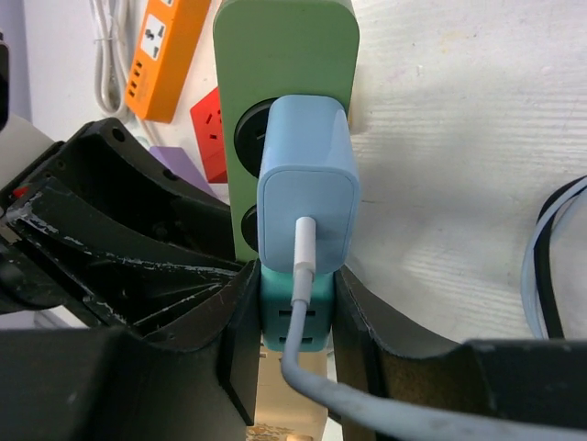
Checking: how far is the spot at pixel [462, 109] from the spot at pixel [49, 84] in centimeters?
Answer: 66.1 cm
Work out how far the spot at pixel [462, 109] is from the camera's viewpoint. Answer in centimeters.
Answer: 20.7 cm
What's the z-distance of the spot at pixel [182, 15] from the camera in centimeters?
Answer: 32.2 cm
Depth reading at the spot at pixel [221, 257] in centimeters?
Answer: 21.7 cm
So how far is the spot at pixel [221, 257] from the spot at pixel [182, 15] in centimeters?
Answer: 24.1 cm
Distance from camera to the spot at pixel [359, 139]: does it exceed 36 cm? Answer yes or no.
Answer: no
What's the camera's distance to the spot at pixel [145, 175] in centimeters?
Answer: 18.5 cm
